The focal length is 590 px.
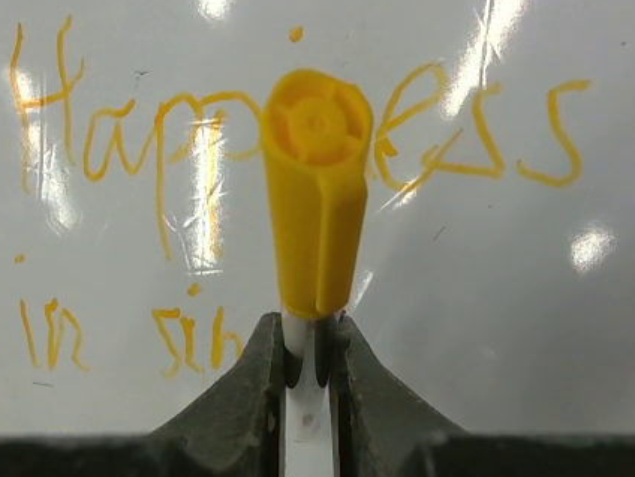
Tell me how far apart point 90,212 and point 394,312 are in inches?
4.66

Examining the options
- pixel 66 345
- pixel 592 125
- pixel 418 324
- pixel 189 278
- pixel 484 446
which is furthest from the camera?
pixel 66 345

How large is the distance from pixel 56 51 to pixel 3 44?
0.93 inches

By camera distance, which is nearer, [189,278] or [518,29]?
[518,29]

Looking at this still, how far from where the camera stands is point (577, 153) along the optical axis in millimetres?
155

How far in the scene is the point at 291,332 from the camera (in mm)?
115

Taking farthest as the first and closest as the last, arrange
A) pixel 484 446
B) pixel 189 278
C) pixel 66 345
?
pixel 66 345
pixel 189 278
pixel 484 446

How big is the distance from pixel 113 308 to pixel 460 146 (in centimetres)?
14.3

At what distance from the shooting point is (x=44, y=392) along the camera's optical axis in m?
0.25

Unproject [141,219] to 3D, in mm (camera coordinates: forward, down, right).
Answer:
(211, -7, -63)

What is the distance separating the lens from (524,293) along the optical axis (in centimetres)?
16.7

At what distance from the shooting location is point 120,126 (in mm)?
204

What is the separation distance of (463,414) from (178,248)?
0.365ft

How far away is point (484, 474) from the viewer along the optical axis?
3.3 cm

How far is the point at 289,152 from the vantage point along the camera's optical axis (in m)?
0.07

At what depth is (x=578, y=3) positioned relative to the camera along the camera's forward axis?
0.15m

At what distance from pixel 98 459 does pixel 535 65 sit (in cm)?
15.1

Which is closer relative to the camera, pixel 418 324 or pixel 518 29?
pixel 518 29

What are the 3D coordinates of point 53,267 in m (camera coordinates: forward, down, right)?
(0.230, 0.012, -0.104)

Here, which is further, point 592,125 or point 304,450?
point 304,450

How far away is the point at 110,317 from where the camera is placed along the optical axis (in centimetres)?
22.6

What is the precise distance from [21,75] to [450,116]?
15.4cm

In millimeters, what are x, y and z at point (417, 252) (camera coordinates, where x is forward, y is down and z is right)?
(177, 4, 30)
